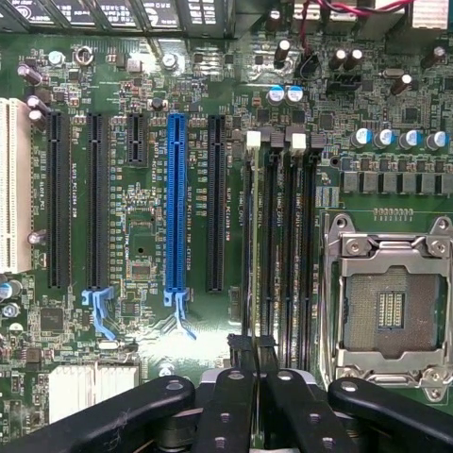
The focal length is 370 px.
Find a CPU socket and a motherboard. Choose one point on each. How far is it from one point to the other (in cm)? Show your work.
CPU socket: pixel (392, 316), depth ≈ 20.4 cm
Motherboard: pixel (167, 197), depth ≈ 19.6 cm
Gap in the image plane ≈ 13.8 cm
Depth gap = 20.4 − 19.6 = 0.8 cm
Straight-line distance = √(gap in the image plane² + depth gap²) = √(13.8² + 0.8²) = 13.8 cm
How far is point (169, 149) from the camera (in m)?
0.19
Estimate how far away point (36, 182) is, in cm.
19.7
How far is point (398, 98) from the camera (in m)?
0.20
